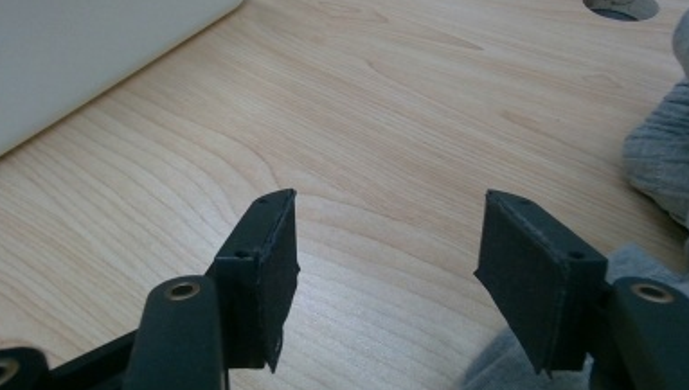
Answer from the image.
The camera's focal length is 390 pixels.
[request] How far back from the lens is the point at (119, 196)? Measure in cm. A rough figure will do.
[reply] Approx. 20 centimeters.
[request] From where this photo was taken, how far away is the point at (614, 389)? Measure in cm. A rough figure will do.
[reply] Approx. 6 centimeters.
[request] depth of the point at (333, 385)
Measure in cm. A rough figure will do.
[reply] Approx. 14 centimeters.
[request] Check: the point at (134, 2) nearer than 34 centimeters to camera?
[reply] Yes.
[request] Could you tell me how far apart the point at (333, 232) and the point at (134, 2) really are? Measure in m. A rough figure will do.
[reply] Approx. 0.19 meters.
